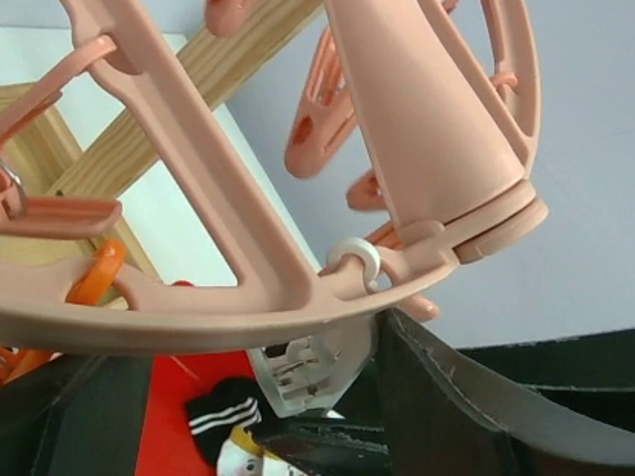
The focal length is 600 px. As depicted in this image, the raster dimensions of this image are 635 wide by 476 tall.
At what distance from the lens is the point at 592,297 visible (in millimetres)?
744

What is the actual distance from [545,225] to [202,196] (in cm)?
70.2

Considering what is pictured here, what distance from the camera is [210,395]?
0.576 m

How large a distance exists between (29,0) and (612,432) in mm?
687

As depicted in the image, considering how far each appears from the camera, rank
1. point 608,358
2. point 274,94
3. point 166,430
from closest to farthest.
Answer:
point 608,358 → point 166,430 → point 274,94

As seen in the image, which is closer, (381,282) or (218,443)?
(381,282)

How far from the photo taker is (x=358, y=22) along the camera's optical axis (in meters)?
0.131

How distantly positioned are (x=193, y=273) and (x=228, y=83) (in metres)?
0.286

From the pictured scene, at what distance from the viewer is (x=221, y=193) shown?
0.375 ft

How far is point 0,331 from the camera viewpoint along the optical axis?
0.088 meters

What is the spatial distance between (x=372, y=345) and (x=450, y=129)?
0.053 meters

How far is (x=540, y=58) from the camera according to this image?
708mm

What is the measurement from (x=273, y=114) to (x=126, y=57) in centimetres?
79.7

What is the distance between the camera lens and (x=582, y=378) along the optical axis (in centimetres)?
17.8

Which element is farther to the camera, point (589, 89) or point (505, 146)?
point (589, 89)

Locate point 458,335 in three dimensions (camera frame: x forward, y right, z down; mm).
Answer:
(839, 190, 134)

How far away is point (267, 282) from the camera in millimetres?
116

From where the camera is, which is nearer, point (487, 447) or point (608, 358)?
point (487, 447)

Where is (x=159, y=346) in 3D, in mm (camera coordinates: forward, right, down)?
(101, -27, 19)

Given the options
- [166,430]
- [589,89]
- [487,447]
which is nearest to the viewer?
[487,447]

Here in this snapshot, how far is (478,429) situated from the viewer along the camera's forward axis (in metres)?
0.079

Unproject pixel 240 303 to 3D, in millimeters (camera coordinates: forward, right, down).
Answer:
(111, -14, 12)

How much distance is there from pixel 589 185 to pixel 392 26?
0.654 m
